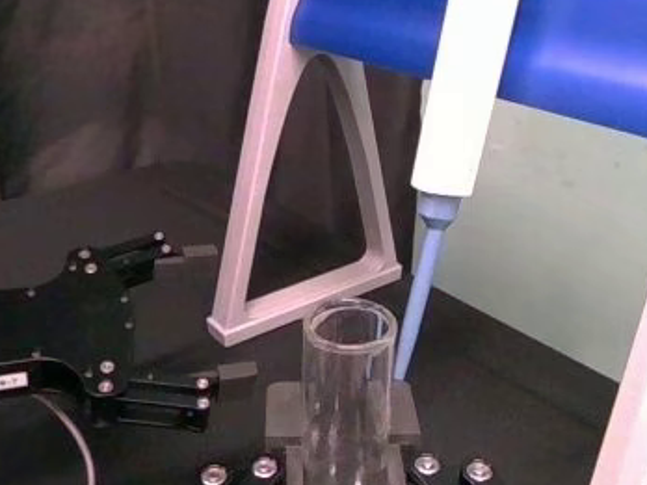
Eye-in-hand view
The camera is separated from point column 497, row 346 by 53.5 centimetres.
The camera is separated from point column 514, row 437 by 45.8 centimetres.
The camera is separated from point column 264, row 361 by 51.4 centimetres.
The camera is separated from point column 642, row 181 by 76.1 centimetres.
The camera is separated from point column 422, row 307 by 36.8 centimetres.
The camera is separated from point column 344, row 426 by 14.5 centimetres.
